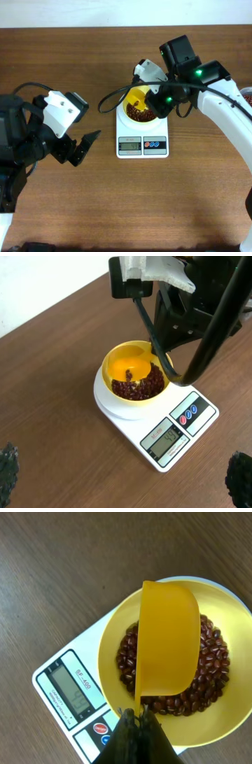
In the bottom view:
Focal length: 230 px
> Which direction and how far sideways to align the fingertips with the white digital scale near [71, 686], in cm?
7.4 cm left
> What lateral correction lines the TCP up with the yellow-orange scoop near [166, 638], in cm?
1.1 cm right
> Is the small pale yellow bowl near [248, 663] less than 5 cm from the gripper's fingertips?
No
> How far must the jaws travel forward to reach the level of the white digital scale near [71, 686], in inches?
About 4.7 in
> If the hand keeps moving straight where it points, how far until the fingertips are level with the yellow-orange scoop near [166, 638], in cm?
About 2.1 cm
